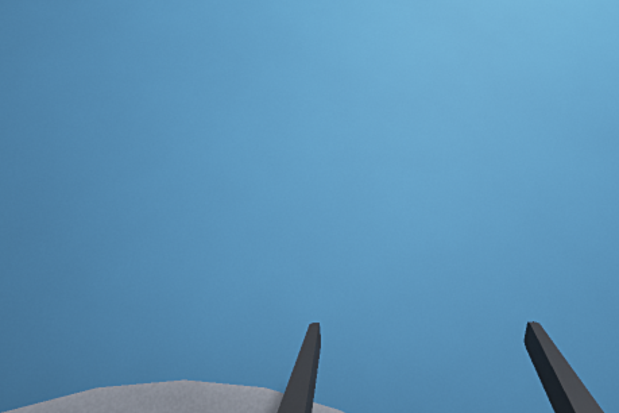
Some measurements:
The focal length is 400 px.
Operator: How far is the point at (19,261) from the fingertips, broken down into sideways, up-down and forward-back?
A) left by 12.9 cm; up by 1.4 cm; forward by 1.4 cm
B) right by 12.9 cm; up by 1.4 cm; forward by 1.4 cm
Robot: A
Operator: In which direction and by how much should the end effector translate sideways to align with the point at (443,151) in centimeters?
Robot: right by 1.6 cm
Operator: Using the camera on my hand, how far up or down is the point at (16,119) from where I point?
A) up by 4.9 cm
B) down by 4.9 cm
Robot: A
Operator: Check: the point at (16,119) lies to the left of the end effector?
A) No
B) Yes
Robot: B
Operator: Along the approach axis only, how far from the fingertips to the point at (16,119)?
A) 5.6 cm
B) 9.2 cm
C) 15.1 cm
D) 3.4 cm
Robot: A
